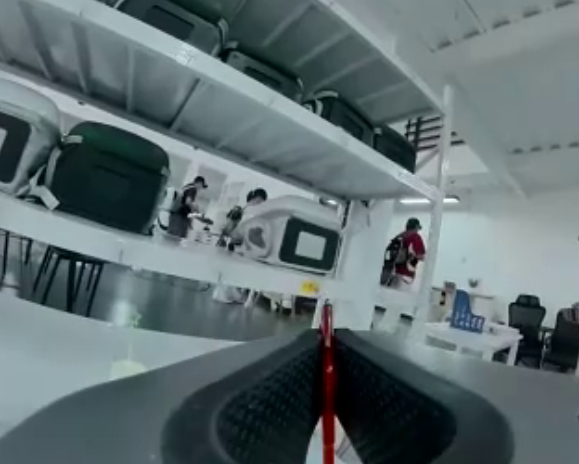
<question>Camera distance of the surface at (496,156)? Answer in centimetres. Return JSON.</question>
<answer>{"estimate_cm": 278.1}</answer>
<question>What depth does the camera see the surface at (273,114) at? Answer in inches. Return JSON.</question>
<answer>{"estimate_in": 26.5}</answer>
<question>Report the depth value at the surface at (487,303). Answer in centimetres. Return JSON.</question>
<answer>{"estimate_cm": 368.5}</answer>
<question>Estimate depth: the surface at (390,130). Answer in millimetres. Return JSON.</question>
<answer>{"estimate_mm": 1089}</answer>
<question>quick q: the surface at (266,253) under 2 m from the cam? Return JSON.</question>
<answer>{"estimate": true}</answer>
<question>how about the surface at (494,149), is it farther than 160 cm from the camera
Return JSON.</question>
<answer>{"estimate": true}</answer>
